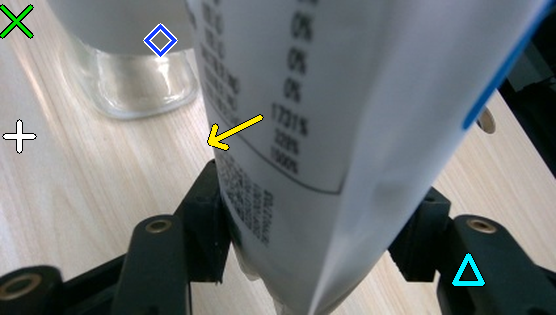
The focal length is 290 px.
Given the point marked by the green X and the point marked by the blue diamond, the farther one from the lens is the point marked by the green X.
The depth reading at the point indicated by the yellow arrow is 0.200 m.
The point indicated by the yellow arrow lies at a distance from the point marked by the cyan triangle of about 0.169 m.
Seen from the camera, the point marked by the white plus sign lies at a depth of 0.154 m.
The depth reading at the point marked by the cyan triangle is 0.058 m.
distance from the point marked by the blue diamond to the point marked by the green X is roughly 0.125 m
